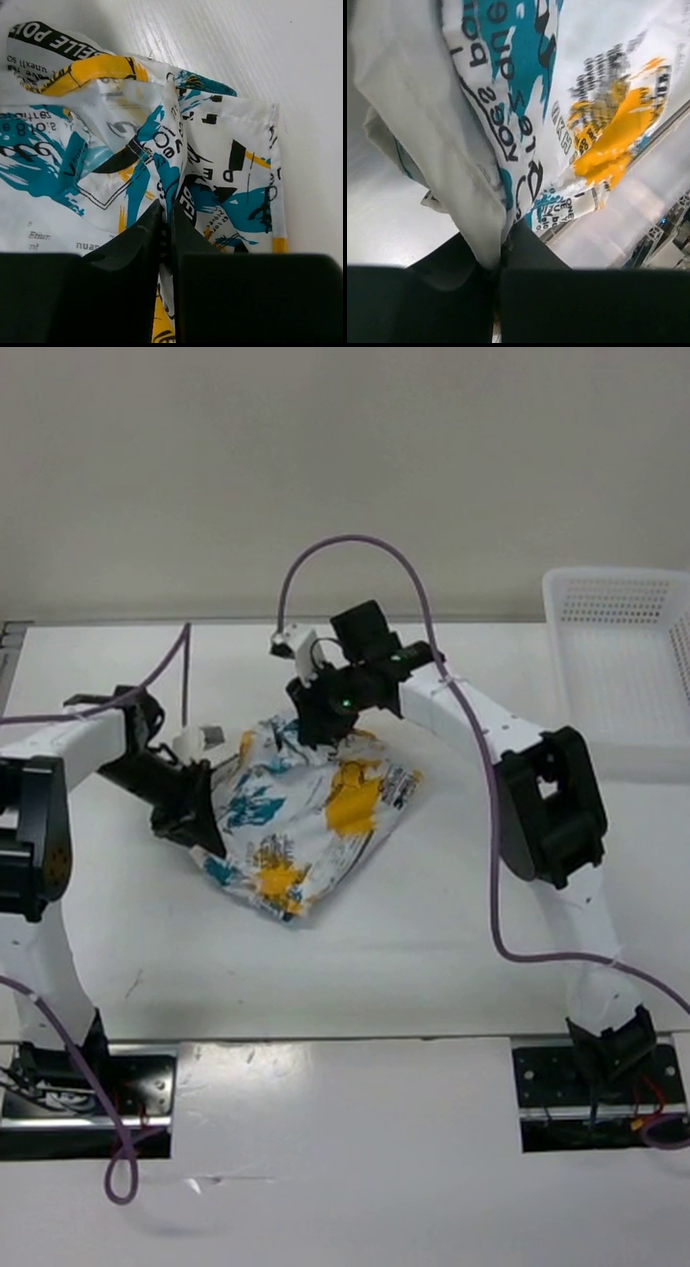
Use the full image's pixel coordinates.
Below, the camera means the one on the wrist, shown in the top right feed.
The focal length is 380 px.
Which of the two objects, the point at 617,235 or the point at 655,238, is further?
the point at 655,238

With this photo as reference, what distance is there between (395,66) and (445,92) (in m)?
0.013

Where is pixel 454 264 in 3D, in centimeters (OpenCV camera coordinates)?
(-1.3, 1.9, 7.9)

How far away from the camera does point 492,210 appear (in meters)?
0.096

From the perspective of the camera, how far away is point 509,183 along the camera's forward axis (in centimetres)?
10.0

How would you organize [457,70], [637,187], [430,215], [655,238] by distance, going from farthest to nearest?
[655,238], [637,187], [430,215], [457,70]

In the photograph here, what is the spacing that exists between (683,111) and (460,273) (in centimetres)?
44.5

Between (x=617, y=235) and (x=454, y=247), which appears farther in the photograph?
(x=617, y=235)

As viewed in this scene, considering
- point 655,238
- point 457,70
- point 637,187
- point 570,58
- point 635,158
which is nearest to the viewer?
point 457,70

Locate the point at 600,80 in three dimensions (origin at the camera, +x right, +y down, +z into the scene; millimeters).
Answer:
(37, -41, 168)

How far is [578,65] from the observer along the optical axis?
0.154 metres

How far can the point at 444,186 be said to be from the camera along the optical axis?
89mm

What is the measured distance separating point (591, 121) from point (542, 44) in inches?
3.26

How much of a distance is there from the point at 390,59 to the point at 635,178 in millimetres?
436

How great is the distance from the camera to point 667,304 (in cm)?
3.2

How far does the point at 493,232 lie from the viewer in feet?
0.318

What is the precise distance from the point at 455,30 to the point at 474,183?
0.037m

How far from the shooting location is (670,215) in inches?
38.20

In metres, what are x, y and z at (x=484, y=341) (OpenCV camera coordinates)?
(-0.006, 0.028, 0.063)

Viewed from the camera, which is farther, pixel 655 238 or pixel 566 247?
pixel 655 238

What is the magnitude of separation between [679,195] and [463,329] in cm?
91.7

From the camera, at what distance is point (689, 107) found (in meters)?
0.455

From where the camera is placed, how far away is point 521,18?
0.096 m
